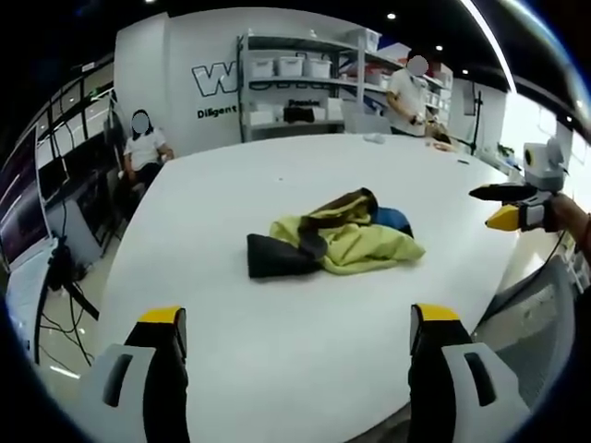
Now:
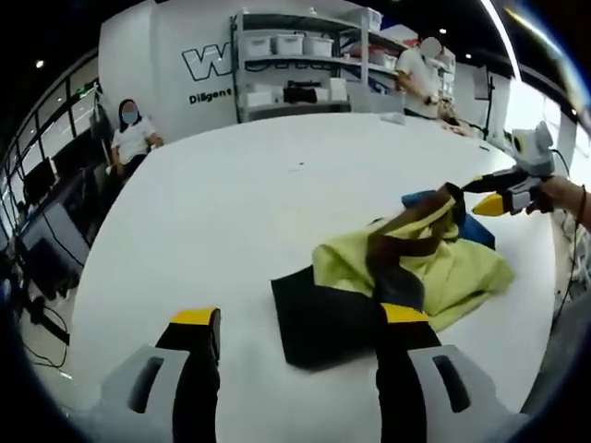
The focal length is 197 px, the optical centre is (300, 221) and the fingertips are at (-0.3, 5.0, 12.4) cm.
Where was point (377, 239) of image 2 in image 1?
[304, 218]
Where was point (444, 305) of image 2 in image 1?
[348, 260]
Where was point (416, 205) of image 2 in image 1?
[336, 201]
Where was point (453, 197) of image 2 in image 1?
[364, 196]
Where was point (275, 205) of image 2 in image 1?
[260, 205]
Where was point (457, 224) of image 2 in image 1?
[369, 214]
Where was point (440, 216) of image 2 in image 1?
[351, 207]
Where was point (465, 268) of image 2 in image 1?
[368, 239]
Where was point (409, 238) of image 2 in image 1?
[323, 218]
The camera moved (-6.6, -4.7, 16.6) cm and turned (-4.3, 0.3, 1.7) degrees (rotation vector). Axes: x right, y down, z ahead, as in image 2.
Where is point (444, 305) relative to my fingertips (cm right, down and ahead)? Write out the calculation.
Match in image 1: (348, 260)
Lens distortion: too large to triangulate
Depth ≈ 14.3 cm
Right of the camera ≈ 14.5 cm
Down from the camera ≈ 8.4 cm
From the fingertips = (right, down, depth) - fingertips = (14.5, 8.4, 14.3) - (-0.3, 5.0, 12.4) = (14.8, 3.4, 1.9) cm
Is that point where the fingertips would close? no
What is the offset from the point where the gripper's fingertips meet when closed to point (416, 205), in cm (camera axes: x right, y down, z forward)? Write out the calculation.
Match in image 1: (336, 201)
Lens distortion: too large to triangulate
Depth ≈ 18.2 cm
Right of the camera ≈ 12.4 cm
Down from the camera ≈ -1.8 cm
From the fingertips = (right, down, depth) - fingertips = (12.4, -1.8, 18.2) - (-0.3, 5.0, 12.4) = (12.7, -6.8, 5.8) cm
Is that point where the fingertips would close? no
